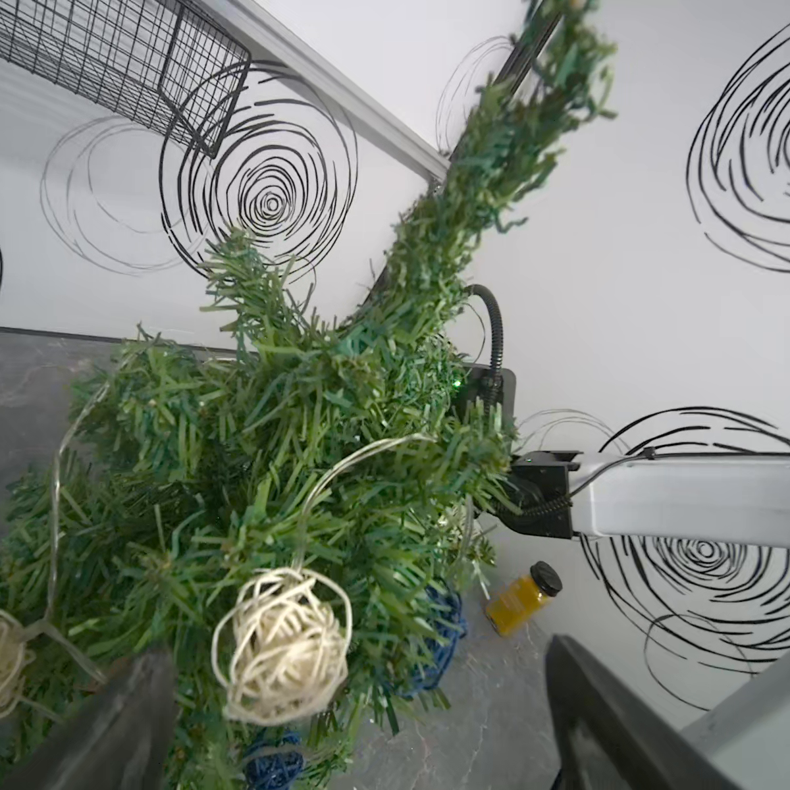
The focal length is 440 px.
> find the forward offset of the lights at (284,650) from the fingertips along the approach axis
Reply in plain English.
Ignoring sideways offset, the lights at (284,650) are ahead of the fingertips along the tool axis by 0.7 centimetres.
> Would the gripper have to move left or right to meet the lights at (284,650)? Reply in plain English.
To bring the tool in line with the lights at (284,650), nudge it left.
